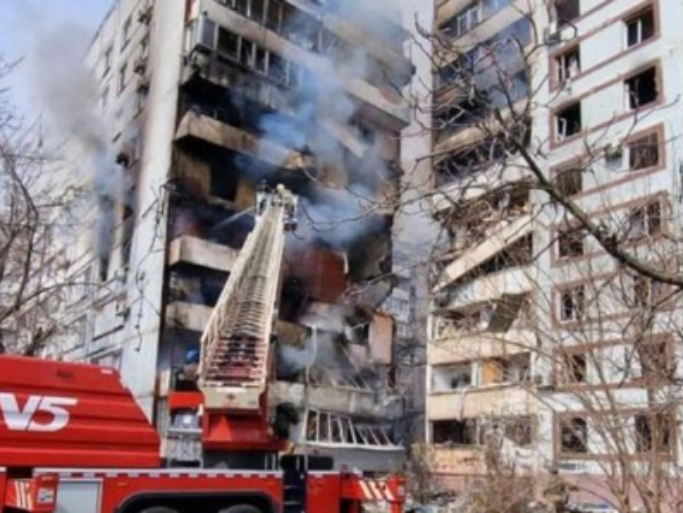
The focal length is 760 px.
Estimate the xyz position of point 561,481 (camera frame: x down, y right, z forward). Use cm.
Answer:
(421, 410, 1435)

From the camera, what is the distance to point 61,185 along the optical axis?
1685 centimetres

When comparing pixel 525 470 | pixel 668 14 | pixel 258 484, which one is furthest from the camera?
pixel 668 14

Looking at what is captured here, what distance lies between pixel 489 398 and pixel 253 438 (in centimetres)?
1804

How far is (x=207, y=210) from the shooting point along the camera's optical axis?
27496 millimetres

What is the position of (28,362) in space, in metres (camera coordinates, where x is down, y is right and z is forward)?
(1.18, -3.51, 8.38)

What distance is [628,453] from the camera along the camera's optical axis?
859 cm

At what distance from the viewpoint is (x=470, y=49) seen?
4.10 metres

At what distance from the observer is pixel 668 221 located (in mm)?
9752

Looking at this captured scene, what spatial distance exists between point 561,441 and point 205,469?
10.4 meters

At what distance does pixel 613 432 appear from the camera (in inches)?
343

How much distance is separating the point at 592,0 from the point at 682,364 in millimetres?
21788

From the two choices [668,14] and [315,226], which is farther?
[668,14]

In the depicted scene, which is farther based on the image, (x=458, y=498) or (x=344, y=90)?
(x=344, y=90)

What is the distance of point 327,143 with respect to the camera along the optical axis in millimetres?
31386

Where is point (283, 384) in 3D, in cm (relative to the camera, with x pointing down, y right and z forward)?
(429, -197, 2534)

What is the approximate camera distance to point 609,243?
402cm

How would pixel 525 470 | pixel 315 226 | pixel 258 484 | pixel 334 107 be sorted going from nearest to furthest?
pixel 315 226 → pixel 258 484 → pixel 525 470 → pixel 334 107

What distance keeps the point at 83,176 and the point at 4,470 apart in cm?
2364

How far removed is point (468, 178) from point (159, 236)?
2297 cm

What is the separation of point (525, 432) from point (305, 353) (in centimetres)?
926

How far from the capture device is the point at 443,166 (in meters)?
5.09

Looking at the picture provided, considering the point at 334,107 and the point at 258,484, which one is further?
the point at 334,107
